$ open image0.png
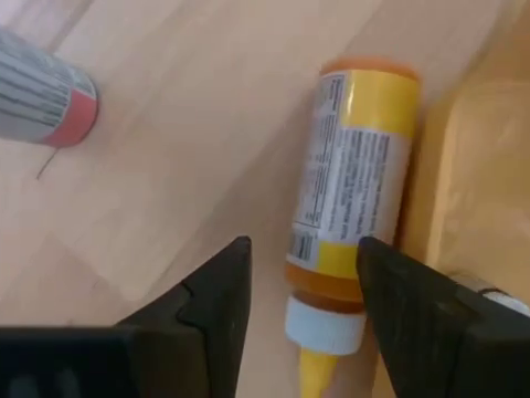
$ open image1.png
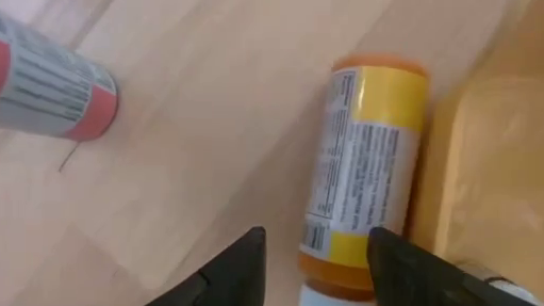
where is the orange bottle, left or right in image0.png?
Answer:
right
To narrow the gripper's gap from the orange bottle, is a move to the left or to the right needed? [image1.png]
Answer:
right
